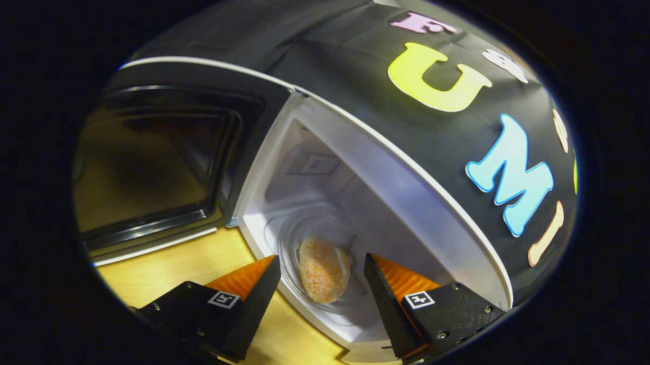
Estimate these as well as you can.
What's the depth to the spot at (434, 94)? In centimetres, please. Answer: 37.9 centimetres
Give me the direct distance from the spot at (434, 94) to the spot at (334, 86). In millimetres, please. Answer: 359 millimetres
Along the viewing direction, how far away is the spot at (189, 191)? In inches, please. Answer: 5.8 inches
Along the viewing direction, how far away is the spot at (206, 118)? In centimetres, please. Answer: 10.3 centimetres
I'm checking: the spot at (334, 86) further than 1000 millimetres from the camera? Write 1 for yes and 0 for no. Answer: 0
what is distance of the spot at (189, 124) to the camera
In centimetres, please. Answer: 9.5 centimetres
